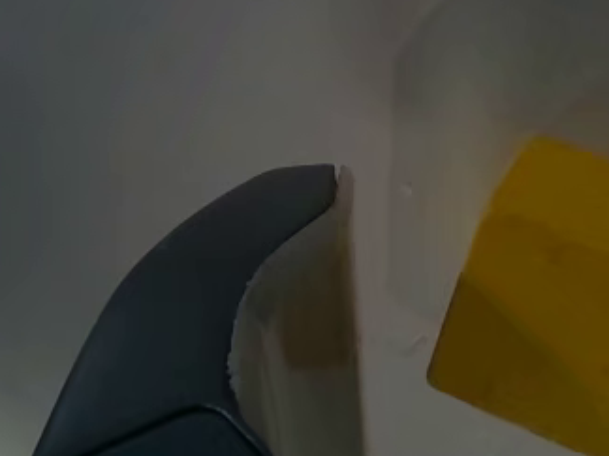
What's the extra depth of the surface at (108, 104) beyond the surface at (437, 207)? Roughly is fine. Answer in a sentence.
Depth difference is 3 cm.
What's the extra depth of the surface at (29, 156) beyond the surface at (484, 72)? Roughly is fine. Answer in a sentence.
Depth difference is 7 cm.
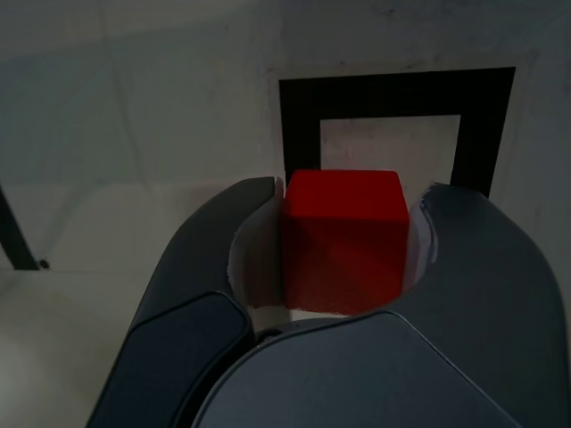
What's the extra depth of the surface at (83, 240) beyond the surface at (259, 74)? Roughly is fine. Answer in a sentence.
Depth difference is 6 cm.
